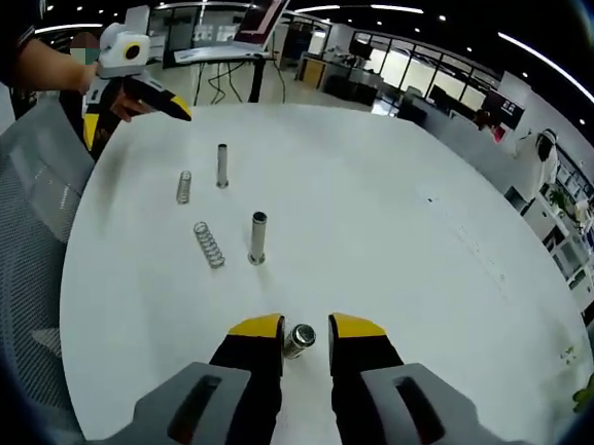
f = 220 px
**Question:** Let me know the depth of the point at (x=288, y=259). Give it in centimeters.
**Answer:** The point at (x=288, y=259) appears at a camera distance of 21.9 cm.

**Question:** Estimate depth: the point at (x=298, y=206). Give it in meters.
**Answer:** The range from the camera to the point at (x=298, y=206) is 0.281 m.

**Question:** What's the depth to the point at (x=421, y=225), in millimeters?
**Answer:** From the viewpoint of this photo, the point at (x=421, y=225) is 309 mm away.

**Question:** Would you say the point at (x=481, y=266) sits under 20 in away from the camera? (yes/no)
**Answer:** Yes.

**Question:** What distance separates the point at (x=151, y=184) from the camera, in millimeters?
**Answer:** In this image, the depth of the point at (x=151, y=184) is roughly 255 mm.

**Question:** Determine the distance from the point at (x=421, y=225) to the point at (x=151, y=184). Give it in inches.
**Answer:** The point at (x=421, y=225) and the point at (x=151, y=184) are 16.2 in apart.

